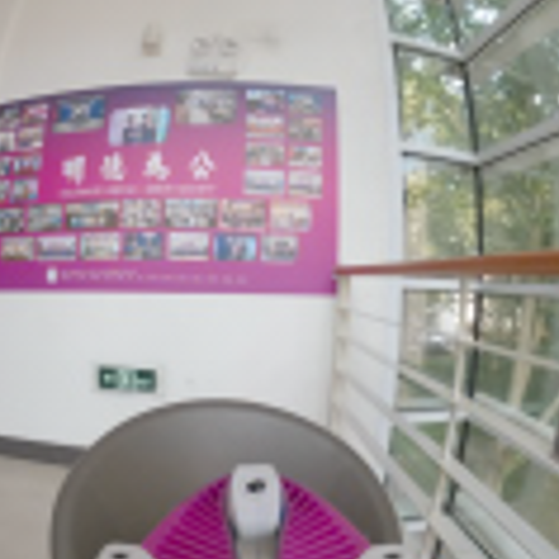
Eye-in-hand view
Looking through the camera, point 258,405 is about 1.08 m away.
The straight-line distance between point 258,405 and point 210,248 is 1.26 m.
Along the camera's viewing axis, point 485,49 is 2.16 m out.
Seen from the camera, point 139,101 lies at a depth of 2.13 m.
The camera depth at point 168,73 is 2.15 m.
Going straight from point 139,101 to point 168,73 covers 0.24 m.
Relative to the camera, point 210,248 sits at a depth of 2.19 m.
